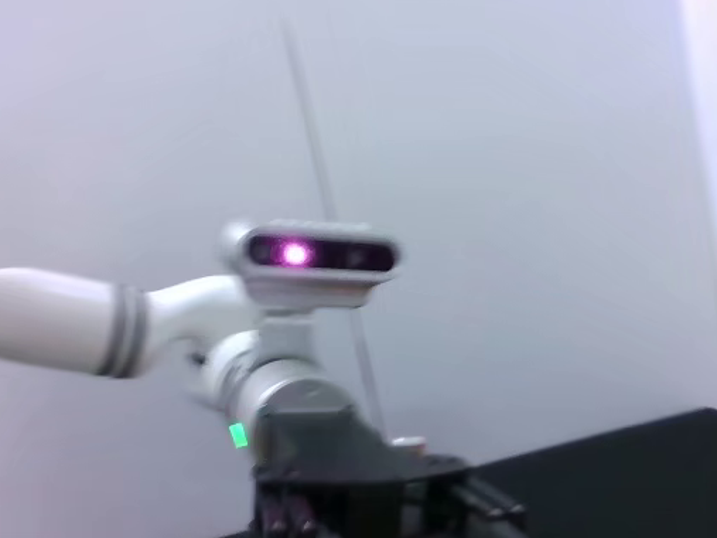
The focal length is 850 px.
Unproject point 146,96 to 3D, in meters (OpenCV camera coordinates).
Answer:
(-0.190, -0.155, 0.787)

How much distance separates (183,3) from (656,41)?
45.1 cm

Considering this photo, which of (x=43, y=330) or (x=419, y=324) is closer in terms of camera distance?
(x=43, y=330)

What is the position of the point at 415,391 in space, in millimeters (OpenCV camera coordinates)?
(55, 120, 837)

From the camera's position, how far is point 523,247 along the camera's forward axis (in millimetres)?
835

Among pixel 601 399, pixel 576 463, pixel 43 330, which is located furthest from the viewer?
pixel 601 399

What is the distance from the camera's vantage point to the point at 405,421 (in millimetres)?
837

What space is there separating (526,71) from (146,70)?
353 mm

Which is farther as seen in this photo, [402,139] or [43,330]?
[402,139]

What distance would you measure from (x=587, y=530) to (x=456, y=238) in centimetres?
31.4

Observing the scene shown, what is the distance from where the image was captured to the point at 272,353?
486 mm

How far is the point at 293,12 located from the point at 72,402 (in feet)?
1.346

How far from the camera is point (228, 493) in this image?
82.8 centimetres

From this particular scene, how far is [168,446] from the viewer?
2.687 feet

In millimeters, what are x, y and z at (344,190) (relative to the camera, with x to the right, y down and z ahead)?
(-13, -75, 814)

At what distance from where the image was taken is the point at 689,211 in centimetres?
85.0

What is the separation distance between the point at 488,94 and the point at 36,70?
0.408 m

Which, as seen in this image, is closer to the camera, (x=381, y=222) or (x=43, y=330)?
(x=43, y=330)

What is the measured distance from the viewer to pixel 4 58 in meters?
0.769

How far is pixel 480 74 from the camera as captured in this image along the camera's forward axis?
81.4 cm

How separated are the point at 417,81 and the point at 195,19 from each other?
20.9 cm

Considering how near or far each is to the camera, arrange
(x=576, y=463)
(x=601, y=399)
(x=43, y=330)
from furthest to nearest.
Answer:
(x=601, y=399) > (x=576, y=463) > (x=43, y=330)

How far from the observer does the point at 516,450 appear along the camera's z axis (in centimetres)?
84.7
